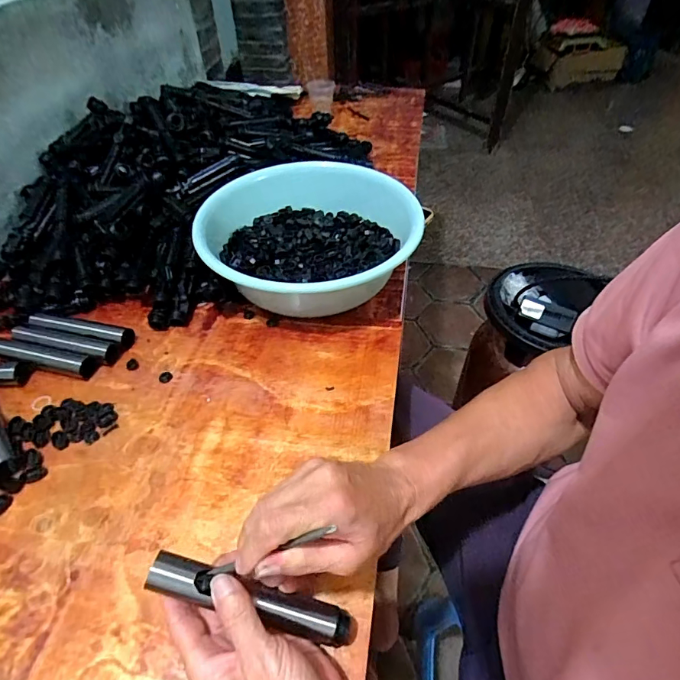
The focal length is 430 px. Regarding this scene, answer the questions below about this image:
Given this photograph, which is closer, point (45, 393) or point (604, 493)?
point (604, 493)

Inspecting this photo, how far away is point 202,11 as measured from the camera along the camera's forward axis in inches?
43.05

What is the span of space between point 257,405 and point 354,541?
23.1cm

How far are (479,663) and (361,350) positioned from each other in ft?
1.158

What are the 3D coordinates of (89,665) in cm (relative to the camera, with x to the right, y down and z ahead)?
(-19.0, 24.8, 32.7)

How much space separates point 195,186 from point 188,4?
659mm

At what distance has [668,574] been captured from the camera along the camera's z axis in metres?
0.222

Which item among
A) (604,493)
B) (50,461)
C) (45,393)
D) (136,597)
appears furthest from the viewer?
(45,393)

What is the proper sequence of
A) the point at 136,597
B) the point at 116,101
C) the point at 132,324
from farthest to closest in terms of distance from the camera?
the point at 116,101
the point at 132,324
the point at 136,597

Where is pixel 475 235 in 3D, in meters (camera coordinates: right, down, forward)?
(0.578, -0.445, 1.834)

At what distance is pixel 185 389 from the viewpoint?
500 millimetres

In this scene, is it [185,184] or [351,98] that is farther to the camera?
[351,98]

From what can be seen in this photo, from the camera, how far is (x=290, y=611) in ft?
1.030

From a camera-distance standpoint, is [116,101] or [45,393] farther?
[116,101]

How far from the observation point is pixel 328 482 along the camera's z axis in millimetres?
288

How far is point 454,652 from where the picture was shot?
32.68 inches

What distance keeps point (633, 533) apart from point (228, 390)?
0.393 m

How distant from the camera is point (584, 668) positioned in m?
0.276

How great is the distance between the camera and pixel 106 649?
334 mm

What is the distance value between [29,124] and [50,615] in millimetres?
671

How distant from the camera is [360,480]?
0.306 meters

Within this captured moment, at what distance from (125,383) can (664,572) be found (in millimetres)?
512

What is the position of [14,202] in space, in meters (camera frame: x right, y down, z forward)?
(-0.487, -0.205, 0.643)
